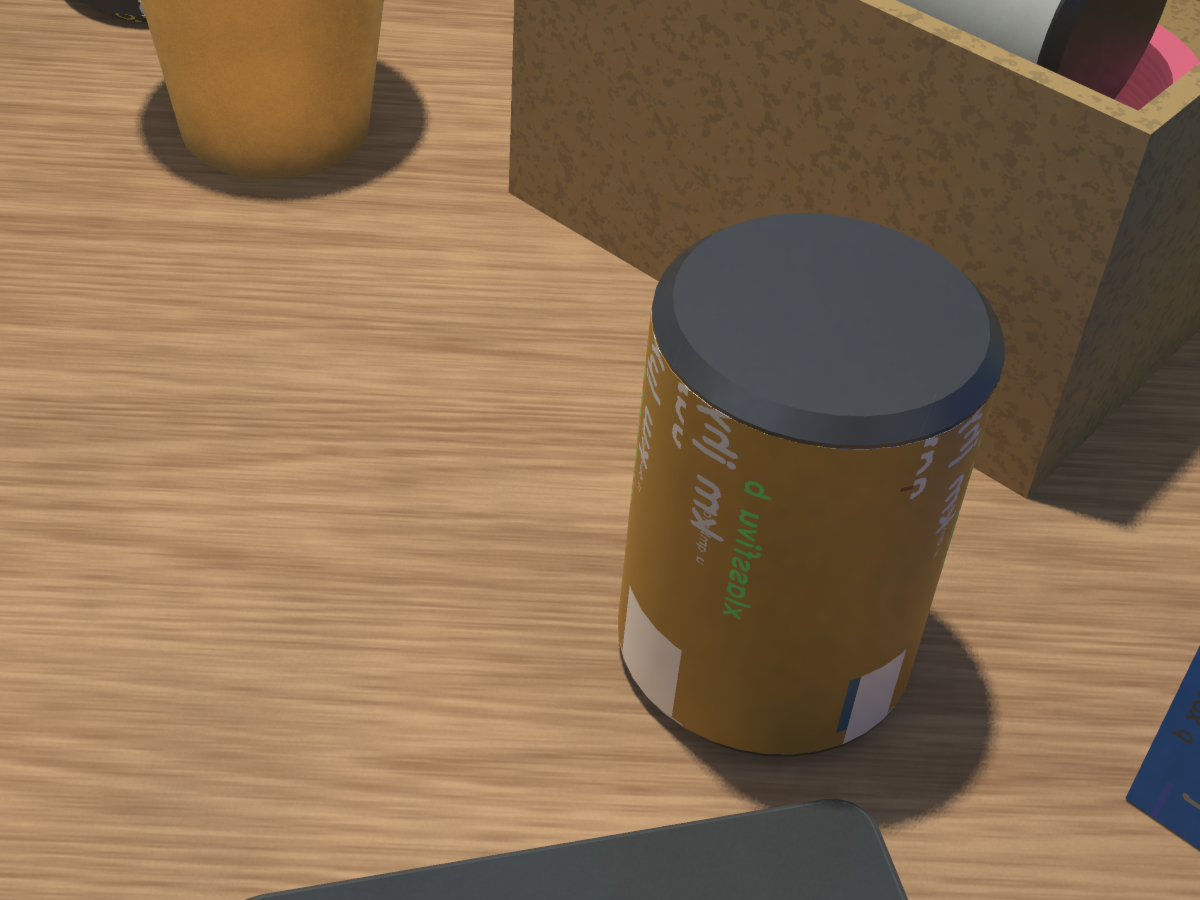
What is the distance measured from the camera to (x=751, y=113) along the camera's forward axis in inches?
18.35

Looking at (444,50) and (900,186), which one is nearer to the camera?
(900,186)

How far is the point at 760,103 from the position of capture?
0.462 m

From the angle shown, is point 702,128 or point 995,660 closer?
point 995,660

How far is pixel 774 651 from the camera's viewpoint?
36.9 centimetres

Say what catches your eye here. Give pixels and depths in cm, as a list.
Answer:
- can [799, 476]: 33.2 cm

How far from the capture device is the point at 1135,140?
38.9 cm

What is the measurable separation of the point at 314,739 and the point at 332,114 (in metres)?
0.232

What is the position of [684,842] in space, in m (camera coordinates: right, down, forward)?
(0.019, 0.087, 0.372)

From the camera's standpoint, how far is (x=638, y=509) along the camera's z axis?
378 millimetres

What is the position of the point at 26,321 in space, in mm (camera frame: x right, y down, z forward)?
(-169, -38, 496)

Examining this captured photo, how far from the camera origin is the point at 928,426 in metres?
0.328

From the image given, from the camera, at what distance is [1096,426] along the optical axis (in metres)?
0.489

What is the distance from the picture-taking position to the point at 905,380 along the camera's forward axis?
0.333 meters

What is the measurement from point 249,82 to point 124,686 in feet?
0.685

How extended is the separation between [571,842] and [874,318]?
13.3cm

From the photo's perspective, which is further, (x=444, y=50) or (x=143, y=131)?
(x=444, y=50)

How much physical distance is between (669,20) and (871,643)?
19.4cm
